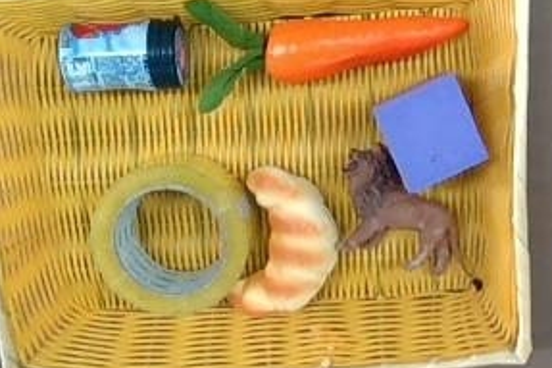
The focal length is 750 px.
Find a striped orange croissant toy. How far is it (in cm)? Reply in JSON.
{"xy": [302, 255], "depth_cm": 54.3}
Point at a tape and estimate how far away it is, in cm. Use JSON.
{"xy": [158, 289], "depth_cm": 54.6}
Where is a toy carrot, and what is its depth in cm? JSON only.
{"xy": [302, 49], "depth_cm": 51.2}
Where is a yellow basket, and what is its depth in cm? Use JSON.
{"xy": [47, 149], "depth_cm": 56.5}
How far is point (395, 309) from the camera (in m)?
0.578
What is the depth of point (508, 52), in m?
0.494
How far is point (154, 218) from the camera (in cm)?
57.8
